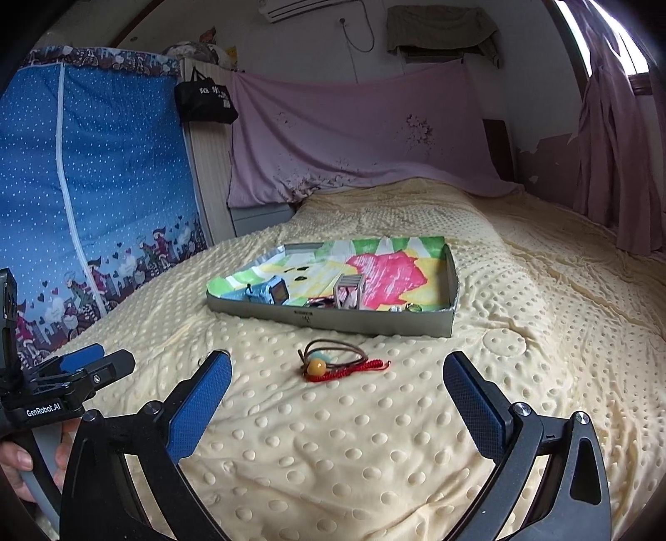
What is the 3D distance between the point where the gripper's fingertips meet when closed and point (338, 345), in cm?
14.5

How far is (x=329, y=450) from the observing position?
148 millimetres

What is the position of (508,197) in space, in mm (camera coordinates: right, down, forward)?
(922, -441, 1082)

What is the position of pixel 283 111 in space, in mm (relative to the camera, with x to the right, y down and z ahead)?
(-366, -1216, 1526)

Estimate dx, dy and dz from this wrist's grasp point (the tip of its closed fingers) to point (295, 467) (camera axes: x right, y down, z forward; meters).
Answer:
(-0.027, 0.087, 0.005)

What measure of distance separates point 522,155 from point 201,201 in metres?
2.051

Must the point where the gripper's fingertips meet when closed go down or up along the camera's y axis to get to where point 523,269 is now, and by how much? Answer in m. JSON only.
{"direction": "up", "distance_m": 0.056}

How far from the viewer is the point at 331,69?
139.6 centimetres

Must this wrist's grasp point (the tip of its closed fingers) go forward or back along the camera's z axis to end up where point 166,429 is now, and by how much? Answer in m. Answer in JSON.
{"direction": "back", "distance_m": 0.075}

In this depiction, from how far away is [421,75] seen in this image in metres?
1.267

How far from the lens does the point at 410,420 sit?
16.2cm

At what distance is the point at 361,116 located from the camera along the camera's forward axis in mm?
1457

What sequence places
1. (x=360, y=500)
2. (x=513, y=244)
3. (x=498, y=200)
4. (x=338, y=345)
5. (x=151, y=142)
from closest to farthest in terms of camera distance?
(x=360, y=500), (x=338, y=345), (x=513, y=244), (x=151, y=142), (x=498, y=200)

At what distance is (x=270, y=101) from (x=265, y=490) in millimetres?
2050

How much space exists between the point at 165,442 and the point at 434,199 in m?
1.082

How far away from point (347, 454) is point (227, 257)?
1.845ft

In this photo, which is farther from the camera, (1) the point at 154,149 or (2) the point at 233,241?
(1) the point at 154,149

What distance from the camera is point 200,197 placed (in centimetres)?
129.8

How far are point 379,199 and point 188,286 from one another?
0.971 metres

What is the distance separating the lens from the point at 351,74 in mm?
1392

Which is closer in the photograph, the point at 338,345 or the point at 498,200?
the point at 338,345

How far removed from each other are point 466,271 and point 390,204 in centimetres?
74.6

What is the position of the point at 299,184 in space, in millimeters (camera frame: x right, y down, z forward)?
(-205, -557, 1402)

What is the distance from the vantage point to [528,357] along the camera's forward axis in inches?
7.11

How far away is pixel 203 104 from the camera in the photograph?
3.270ft

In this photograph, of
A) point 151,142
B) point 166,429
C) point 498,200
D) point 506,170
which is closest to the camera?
point 166,429

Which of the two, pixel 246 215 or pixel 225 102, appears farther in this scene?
pixel 246 215
